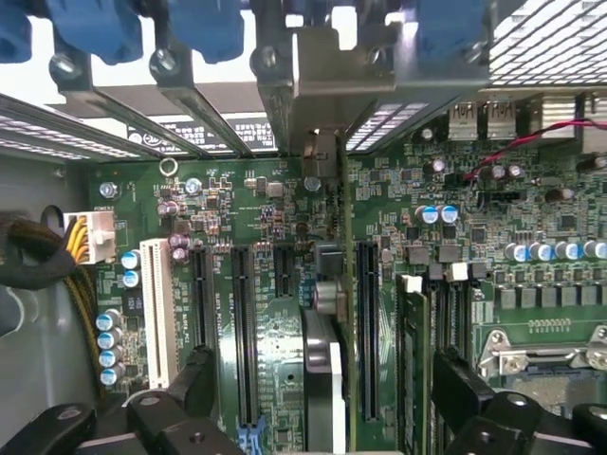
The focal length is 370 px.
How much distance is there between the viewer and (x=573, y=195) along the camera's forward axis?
186mm

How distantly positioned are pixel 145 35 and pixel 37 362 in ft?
0.486

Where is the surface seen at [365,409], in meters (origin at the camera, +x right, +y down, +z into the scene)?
(0.031, 0.089, 0.186)

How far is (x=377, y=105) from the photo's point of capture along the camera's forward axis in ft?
0.290

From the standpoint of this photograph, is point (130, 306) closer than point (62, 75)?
No

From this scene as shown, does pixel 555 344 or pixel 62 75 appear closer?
pixel 62 75

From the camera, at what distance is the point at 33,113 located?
91mm

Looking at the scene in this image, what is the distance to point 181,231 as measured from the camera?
184 millimetres

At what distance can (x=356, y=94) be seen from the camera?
7.7cm

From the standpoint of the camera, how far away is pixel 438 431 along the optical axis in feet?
0.628

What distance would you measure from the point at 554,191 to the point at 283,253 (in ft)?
0.446

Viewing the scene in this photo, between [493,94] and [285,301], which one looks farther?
[285,301]

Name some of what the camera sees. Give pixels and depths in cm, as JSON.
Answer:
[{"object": "gpu", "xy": [322, 364], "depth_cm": 11.9}, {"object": "memory module", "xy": [413, 360], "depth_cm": 17.3}, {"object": "motherboard", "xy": [238, 203], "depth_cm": 18.4}]

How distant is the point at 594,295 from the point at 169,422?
0.203m

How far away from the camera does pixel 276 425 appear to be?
191 mm

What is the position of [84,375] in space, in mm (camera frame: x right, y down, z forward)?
(-107, 71, 182)

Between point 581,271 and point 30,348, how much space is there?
257 millimetres

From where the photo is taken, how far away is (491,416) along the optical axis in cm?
8.5
